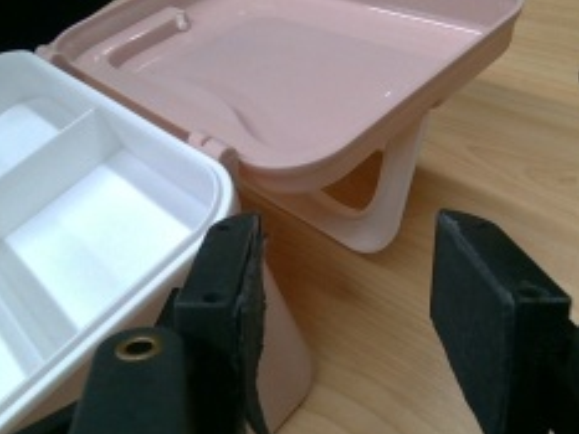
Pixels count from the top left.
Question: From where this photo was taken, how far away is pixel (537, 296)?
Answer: Its depth is about 7.1 centimetres.

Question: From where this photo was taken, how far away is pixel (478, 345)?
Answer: Its depth is about 8.0 centimetres.

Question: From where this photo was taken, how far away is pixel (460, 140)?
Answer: Its depth is about 33.8 centimetres.

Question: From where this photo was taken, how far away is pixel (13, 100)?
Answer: Its depth is about 30.4 centimetres.

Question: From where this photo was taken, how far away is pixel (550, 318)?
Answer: Its depth is about 6.9 centimetres.

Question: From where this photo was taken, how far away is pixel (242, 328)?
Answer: Its depth is about 7.5 centimetres.

